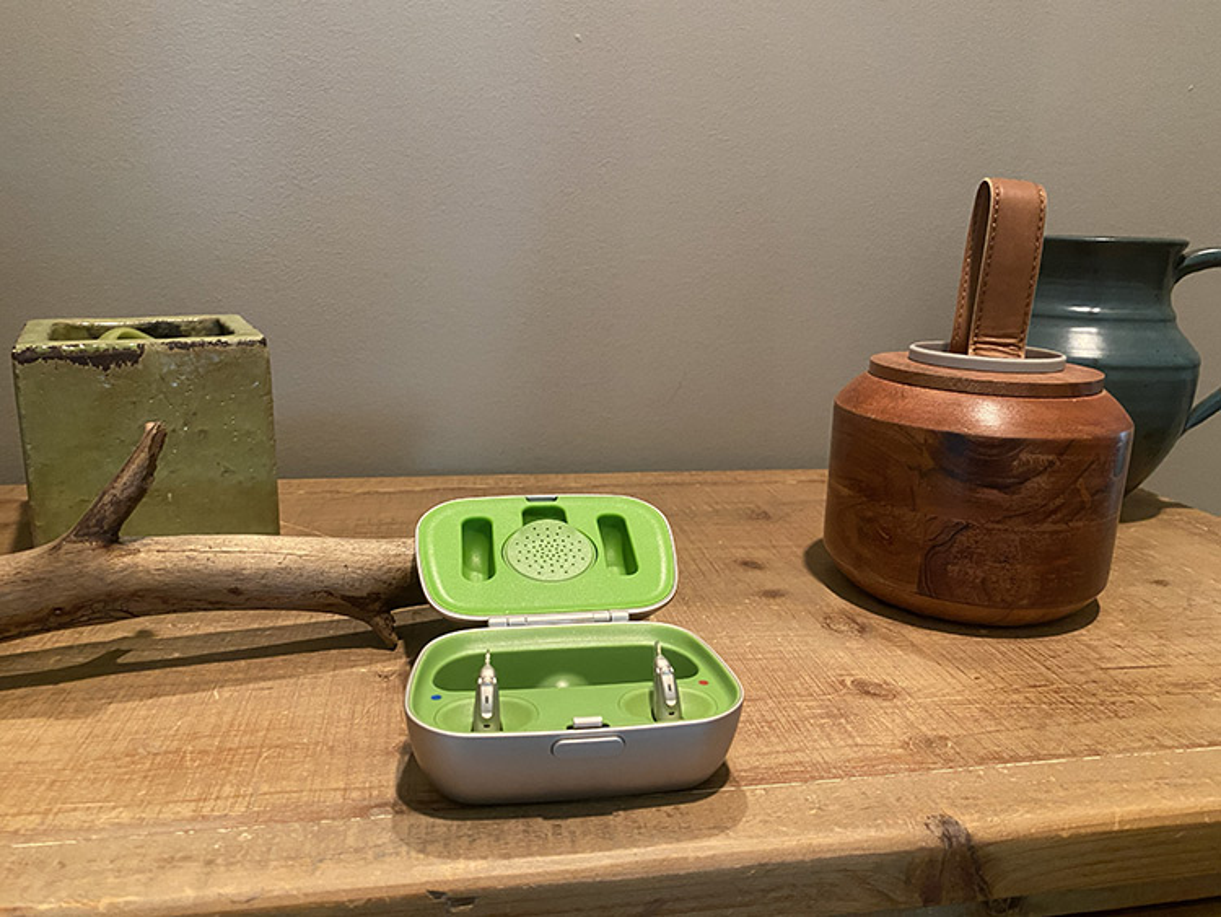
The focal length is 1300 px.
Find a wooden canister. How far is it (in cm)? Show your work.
Pixel: (980, 453)
Edge pixels: (961, 619), (1010, 183)
Size in pixels = sqrt((1010 - 961)^2 + (619 - 183)^2) = 439 px
Real size: about 15.0 cm
Depth = focal length * real size / size in pixels = 1300 * 15.0 / 439 = 44.4 cm
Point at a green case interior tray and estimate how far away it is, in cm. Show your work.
Pixel: (567, 676)
Edge pixels: (411, 680), (730, 673)
Size in pixels = sqrt((730 - 411)^2 + (680 - 673)^2) = 319 px
Real size: about 9.7 cm
Depth = focal length * real size / size in pixels = 1300 * 9.7 / 319 = 39.5 cm
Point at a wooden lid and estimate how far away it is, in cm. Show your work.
Pixel: (987, 380)
Edge pixels: (870, 370), (1101, 386)
Size in pixels = sqrt((1101 - 870)^2 + (386 - 370)^2) = 232 px
Real size: about 8.0 cm
Depth = focal length * real size / size in pixels = 1300 * 8.0 / 232 = 44.8 cm
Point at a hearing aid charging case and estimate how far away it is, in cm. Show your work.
Pixel: (560, 655)
Edge pixels: (453, 502), (655, 789)
Size in pixels = sqrt((655 - 453)^2 + (789 - 502)^2) = 351 px
Real size: about 10.8 cm
Depth = focal length * real size / size in pixels = 1300 * 10.8 / 351 = 40.0 cm
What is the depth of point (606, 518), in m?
0.462
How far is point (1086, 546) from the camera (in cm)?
44.4
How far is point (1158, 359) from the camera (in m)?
0.536
